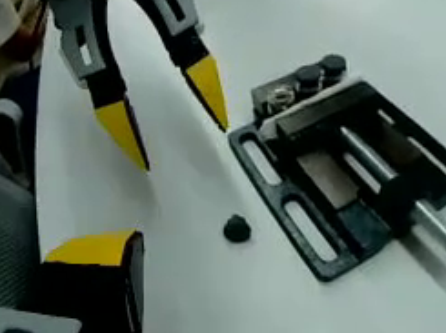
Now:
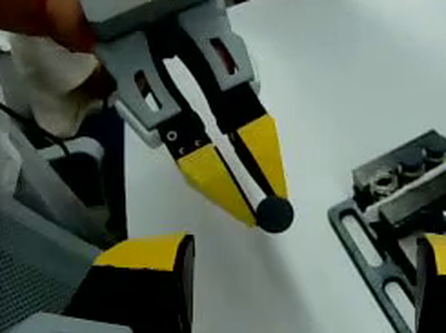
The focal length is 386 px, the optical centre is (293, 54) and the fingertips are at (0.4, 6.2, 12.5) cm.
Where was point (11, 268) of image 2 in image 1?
out of view
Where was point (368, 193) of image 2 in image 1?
[266, 110]
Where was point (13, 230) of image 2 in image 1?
out of view
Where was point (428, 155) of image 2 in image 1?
[326, 74]
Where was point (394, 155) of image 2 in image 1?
[293, 75]
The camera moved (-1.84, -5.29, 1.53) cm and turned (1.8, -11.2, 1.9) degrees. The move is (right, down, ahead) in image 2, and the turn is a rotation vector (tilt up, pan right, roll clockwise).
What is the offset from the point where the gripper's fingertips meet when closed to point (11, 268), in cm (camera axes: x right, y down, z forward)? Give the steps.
Same point in image 1: out of view, so can't triangulate
Depth by eye ~ 20.5 cm
Right of the camera ~ -21.9 cm
Down from the camera ~ 16.6 cm
From the fingertips = (right, down, depth) - fingertips = (-21.9, 16.6, 20.5) - (0.4, 6.2, 12.5) = (-22.3, 10.4, 8.0) cm
If I closed now, would that point be between the fingertips? no
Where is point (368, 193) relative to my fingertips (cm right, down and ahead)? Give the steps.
Same point in image 1: (266, 110)
Lens distortion: too large to triangulate
Depth by eye ~ 27.6 cm
Right of the camera ~ 5.7 cm
Down from the camera ~ 10.6 cm
From the fingertips = (right, down, depth) - fingertips = (5.7, 10.6, 27.6) - (0.4, 6.2, 12.5) = (5.3, 4.4, 15.1) cm
If I closed now, would that point be between the fingertips? no
